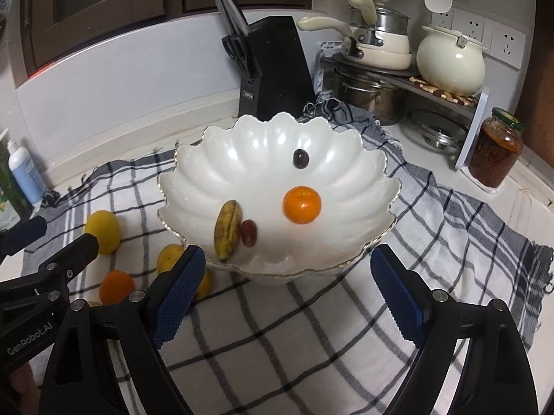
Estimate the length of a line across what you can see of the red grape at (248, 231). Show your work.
Physical span ≈ 3.1 cm
Edge pixels: (248, 219), (248, 247)
Span in the image = 247 - 219 = 28 px
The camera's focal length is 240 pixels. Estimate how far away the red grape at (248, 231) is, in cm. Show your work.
Distance from the camera = focal length · physical span / span in the image = 240 · 3.1 / 28 = 26.6 cm
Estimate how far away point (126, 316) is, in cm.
5.5
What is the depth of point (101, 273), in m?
0.216
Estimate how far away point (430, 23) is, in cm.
41.8
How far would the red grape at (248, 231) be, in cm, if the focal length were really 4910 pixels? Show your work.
Distance from the camera = focal length · physical span / span in the image = 4910 · 3.1 / 28 = 543.6 cm
